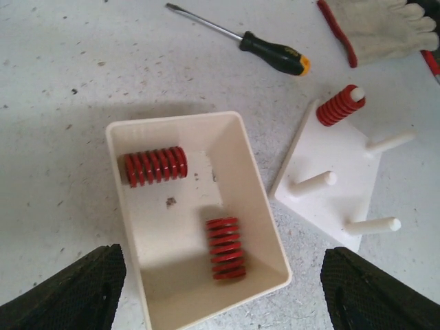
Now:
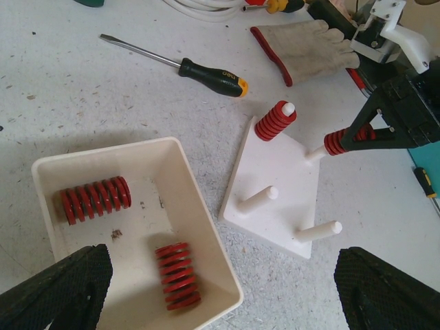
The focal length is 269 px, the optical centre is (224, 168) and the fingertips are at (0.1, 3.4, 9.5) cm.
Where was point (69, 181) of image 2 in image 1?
[133, 146]
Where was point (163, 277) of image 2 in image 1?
[212, 247]
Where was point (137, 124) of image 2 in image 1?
[195, 97]
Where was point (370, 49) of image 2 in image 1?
out of view
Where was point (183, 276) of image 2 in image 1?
[231, 249]
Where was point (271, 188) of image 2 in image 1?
[330, 173]
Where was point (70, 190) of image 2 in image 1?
[133, 155]
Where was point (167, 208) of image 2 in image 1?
[219, 182]
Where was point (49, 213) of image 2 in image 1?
[119, 174]
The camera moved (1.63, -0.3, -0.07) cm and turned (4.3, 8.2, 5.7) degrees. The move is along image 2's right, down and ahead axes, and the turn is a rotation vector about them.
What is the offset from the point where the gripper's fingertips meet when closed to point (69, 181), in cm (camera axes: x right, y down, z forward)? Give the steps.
Same point in image 1: (133, 146)
Lens distortion: small, but the parallax is too slight for a reliable depth
Depth ≈ 21.9 cm
Right of the camera ≈ -12.8 cm
Down from the camera ≈ 1.1 cm
Offset = (right, down, depth) - fingertips = (-12.8, 1.1, 21.9) - (0.1, 3.4, 9.5) = (-12.9, -2.3, 12.4) cm
Would closing now pinch that exact spot? no
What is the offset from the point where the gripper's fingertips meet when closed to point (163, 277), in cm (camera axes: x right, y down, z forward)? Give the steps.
Same point in image 1: (212, 247)
Lens distortion: small
With the camera's turn undone = (212, 247) rotated by (-4.3, -8.2, -5.7) degrees = (181, 274)
Parallax in x = 181 - 163 = 18 px
Pixels from centre = 181 - 224 = -43 px
Depth = (focal length * move right - pixels from centre * move ahead) / parallax = (269 * 1.63 - (-43) * (-0.07)) / 18 = (438.47 - 3.01) / 18 = 435.46 / 18 = 24.2 cm
Right of the camera = (x - centre x) * depth / focal length = (163 - 224) * 24.2 / 269 = -5.5 cm
Down from the camera = (y - centre y) * depth / focal length = (277 - 168) * 24.2 / 269 = 9.8 cm
Offset = (right, down, depth) - fingertips = (-5.5, 9.8, 24.2) - (0.1, 3.4, 9.5) = (-5.6, 6.4, 14.7) cm
Would closing now pinch that exact spot? no
